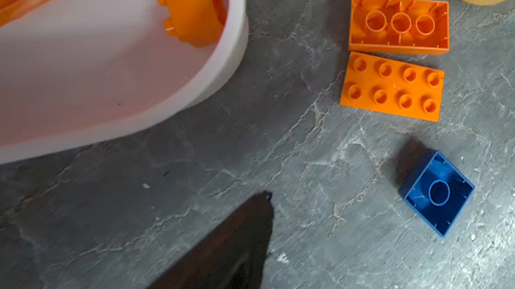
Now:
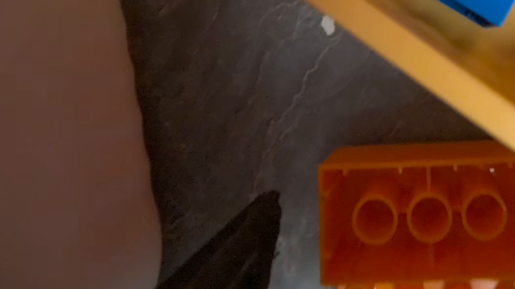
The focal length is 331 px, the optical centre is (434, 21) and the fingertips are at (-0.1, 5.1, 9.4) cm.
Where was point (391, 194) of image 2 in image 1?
[384, 10]
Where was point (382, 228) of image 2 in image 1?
[379, 26]
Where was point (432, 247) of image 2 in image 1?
[400, 36]
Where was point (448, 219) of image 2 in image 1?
[409, 25]
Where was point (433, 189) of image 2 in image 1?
[403, 11]
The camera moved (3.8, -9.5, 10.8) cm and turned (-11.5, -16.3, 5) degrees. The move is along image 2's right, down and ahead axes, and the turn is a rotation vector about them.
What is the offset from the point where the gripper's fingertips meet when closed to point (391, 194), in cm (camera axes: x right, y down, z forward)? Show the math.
Match in image 1: (384, 10)
Lens distortion: small
With the camera's turn undone = (384, 10) rotated by (11.5, 16.3, -5) degrees = (475, -58)
Shift in y = -58 - 194 = -252 px
Pixels from centre = -58 - 21 = -79 px
Depth = (focal length · move down - pixels from centre · move ahead) / shift = (331 · (-9.5) - (-79) · 10.8) / (-252) = (-3144.5 - (-853.2)) / (-252) = -2291.3 / (-252) = 9.1 cm
Right of the camera ≈ -1.2 cm
Down from the camera ≈ 4.4 cm
Offset = (right, down, depth) - fingertips = (-1.2, 4.4, 9.1) - (-0.1, 5.1, 9.4) = (-1.1, -0.7, -0.3) cm
Between the fingers? yes
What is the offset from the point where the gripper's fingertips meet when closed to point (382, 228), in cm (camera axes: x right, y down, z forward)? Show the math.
Match in image 1: (379, 26)
Lens distortion: small
With the camera's turn undone = (379, 26) rotated by (11.5, 16.3, -5) degrees = (472, -41)
Shift in y = -41 - 228 = -269 px
Pixels from centre = -41 - 21 = -62 px
Depth = (focal length · move down - pixels from centre · move ahead) / shift = (331 · (-9.5) - (-62) · 10.8) / (-269) = (-3144.5 - (-669.6)) / (-269) = -2474.9 / (-269) = 9.2 cm
Right of the camera ≈ -1.4 cm
Down from the camera ≈ 5.4 cm
Offset = (right, down, depth) - fingertips = (-1.4, 5.4, 9.2) - (-0.1, 5.1, 9.4) = (-1.3, 0.3, -0.2) cm
Between the fingers? yes
